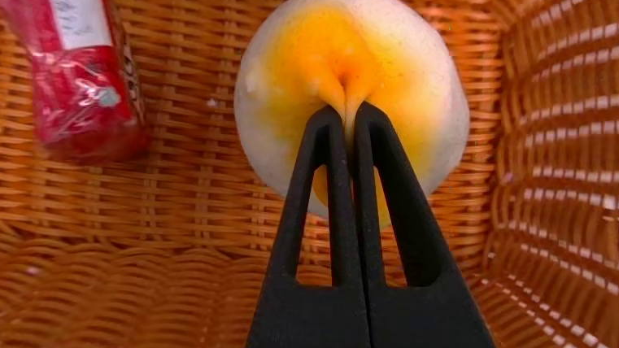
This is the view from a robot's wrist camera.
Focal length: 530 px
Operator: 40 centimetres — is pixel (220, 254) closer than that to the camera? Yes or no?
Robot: yes
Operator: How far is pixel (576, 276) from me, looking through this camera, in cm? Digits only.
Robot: 18.5
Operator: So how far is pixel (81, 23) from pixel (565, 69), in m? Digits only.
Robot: 0.167
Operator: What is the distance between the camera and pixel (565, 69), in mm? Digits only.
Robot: 197
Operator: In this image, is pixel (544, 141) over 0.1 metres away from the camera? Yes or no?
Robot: yes
